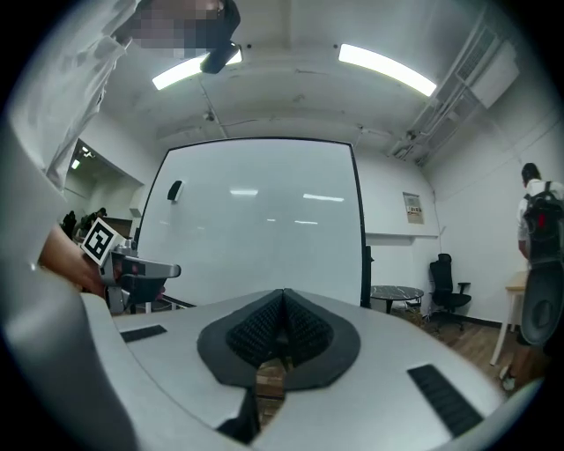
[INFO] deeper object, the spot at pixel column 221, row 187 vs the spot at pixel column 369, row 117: the spot at pixel column 369, row 117
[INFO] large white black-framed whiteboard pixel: column 256, row 220
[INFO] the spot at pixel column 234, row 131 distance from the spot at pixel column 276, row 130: 0.80 m
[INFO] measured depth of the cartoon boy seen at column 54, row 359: not in frame
